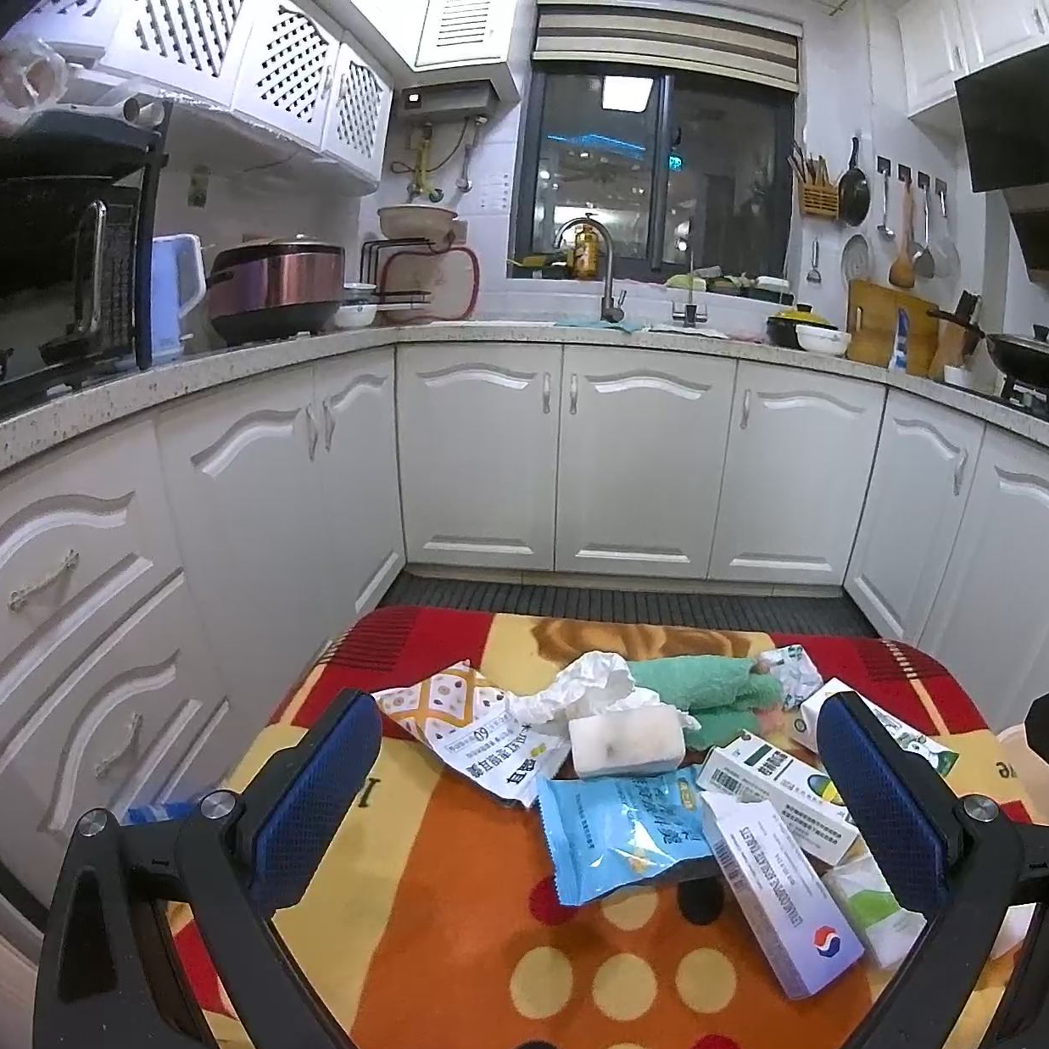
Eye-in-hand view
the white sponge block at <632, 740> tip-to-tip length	5.6 cm
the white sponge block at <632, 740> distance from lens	24.7 cm
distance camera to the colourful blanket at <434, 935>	20.3 cm
